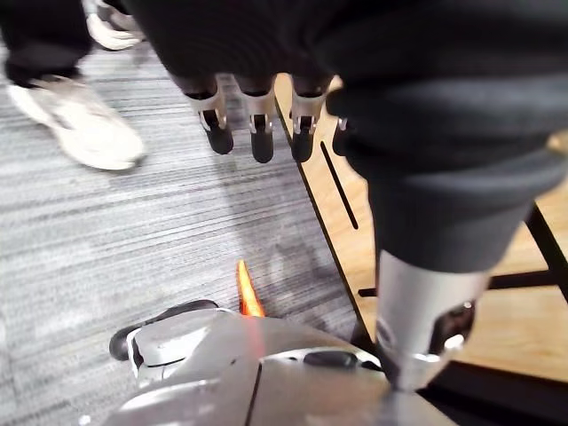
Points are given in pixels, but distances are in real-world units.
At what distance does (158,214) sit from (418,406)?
66.6 cm

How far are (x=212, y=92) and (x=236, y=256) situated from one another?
58.1 cm

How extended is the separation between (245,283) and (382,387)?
0.545 meters

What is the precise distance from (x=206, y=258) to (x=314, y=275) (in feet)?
0.950

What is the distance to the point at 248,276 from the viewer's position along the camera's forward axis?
0.654m

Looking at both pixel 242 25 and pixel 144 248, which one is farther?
pixel 144 248

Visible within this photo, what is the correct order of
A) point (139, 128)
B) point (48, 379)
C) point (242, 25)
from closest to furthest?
point (242, 25), point (48, 379), point (139, 128)

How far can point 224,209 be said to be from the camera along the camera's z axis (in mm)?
707

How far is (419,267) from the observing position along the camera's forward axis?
6.6cm

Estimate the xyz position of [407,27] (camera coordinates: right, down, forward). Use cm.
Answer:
(1.9, -3.2, 4.4)

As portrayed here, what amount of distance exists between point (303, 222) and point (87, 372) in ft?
1.906

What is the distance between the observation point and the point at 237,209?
2.356 feet

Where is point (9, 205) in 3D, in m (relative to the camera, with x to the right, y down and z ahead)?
(-0.601, -0.034, 0.567)

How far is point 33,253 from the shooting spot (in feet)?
1.824

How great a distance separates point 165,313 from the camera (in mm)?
590

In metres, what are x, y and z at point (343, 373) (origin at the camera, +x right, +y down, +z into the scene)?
(0.025, 0.075, 0.133)

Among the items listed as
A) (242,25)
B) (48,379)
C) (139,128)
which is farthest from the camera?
(139,128)

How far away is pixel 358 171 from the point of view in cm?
6.7

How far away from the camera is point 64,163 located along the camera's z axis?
2.026 ft

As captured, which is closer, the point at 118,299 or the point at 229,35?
the point at 229,35

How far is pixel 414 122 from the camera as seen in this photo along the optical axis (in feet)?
0.162

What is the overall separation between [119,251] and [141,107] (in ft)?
1.256

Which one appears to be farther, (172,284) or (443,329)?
(172,284)
